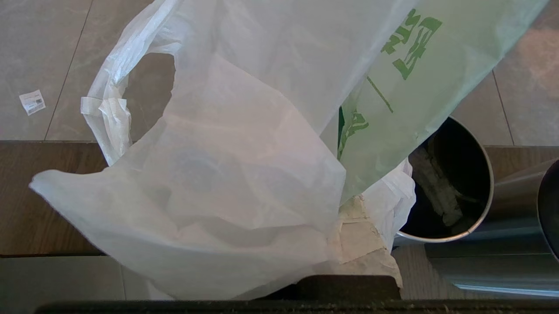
how far away is the spot at pixel 23,50 from the camera in this shot
I need it in inches. Answer: 33.1 in
how far away is the spot at pixel 81,46 from the camera in this shot
I need it in inches. Answer: 33.1 in
how far away is the spot at pixel 34,26 from the camera in this shot
I need it in inches. Answer: 34.4 in
how far away is the spot at pixel 511,272 from the camera in this shot
I need it in inches. Answer: 17.7 in
how far away is the spot at pixel 488,141 from the camera in this shot
I need it in inches. Answer: 28.1 in
how far away is the spot at pixel 502,222 from the camera in this shot
I need it in inches. Answer: 16.7 in
distance camera the spot at pixel 59,162
I need it in inches. Answer: 27.9 in
